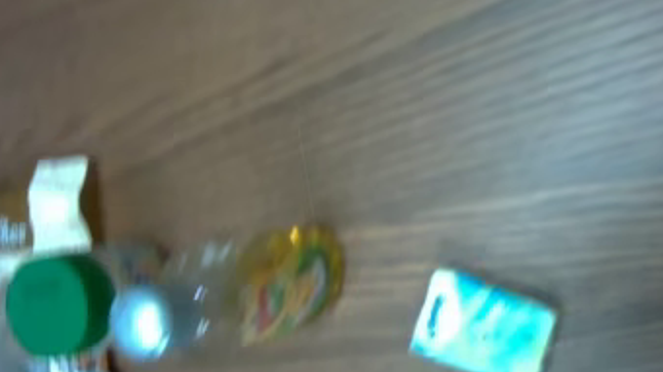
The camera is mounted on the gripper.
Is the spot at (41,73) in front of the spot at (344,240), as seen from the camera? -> No.
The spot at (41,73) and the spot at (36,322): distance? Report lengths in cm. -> 21.2 cm.
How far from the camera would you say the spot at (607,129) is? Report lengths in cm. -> 34.3 cm.
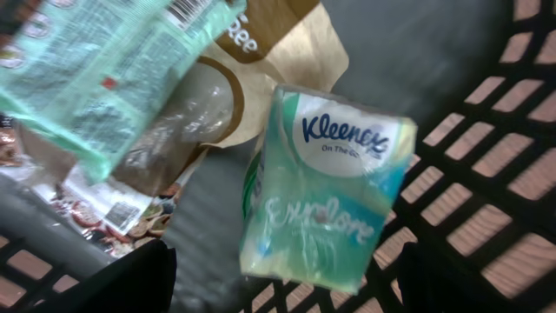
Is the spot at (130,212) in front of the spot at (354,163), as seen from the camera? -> No.
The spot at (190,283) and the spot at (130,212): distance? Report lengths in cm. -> 10.3 cm.
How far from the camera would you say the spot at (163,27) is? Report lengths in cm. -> 14.1 cm.
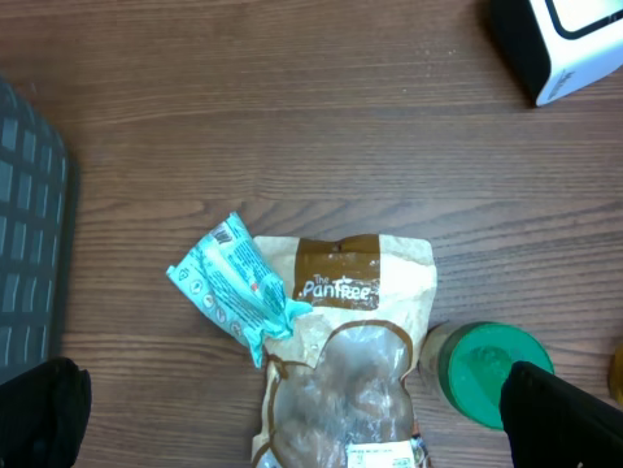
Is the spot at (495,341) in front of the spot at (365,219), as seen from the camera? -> Yes.
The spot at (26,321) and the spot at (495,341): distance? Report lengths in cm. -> 32.8 cm.
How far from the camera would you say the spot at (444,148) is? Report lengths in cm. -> 38.9 cm.
